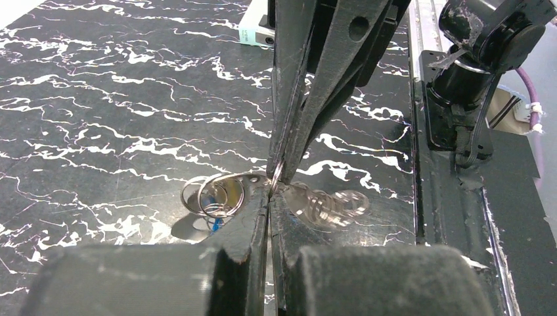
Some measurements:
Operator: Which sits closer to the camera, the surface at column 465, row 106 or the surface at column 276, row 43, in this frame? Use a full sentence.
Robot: From the camera's viewpoint, the closer of the surface at column 465, row 106 and the surface at column 276, row 43 is the surface at column 276, row 43.
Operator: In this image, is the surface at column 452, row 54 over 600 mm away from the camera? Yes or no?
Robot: no
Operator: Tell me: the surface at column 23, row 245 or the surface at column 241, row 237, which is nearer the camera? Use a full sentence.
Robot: Of the surface at column 23, row 245 and the surface at column 241, row 237, nearest the camera position is the surface at column 241, row 237.
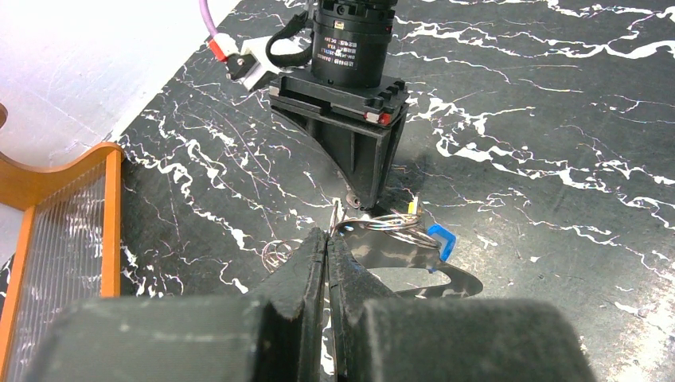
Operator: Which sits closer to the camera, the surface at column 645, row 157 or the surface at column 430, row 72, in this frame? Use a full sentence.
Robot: From the camera's viewpoint, the closer of the surface at column 645, row 157 and the surface at column 430, row 72 is the surface at column 645, row 157.
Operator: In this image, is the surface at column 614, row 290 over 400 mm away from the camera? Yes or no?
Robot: no
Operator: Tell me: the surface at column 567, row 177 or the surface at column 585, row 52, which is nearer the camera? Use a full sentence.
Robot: Of the surface at column 567, row 177 and the surface at column 585, row 52, nearest the camera position is the surface at column 567, row 177.
